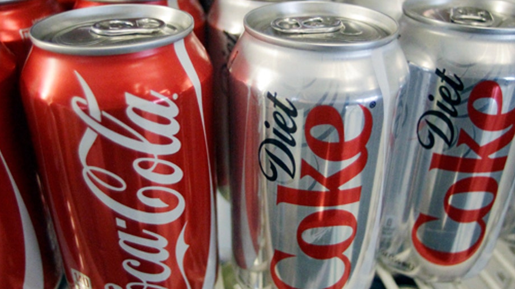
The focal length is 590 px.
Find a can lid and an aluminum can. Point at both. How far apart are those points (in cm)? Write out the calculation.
Can lid: at (112, 30), depth ≈ 21.5 cm
Aluminum can: at (310, 152), depth ≈ 20.4 cm
Gap in the image plane ≈ 8.4 cm
Depth gap = 21.5 − 20.4 = 1.1 cm
Distance = √(gap in the image plane² + depth gap²) = √(8.4² + 1.1²) = 8.5 cm
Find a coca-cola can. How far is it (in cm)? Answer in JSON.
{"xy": [126, 158], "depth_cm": 19.7}
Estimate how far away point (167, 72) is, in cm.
19.7
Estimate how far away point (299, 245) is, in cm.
22.5
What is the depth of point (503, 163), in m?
0.238
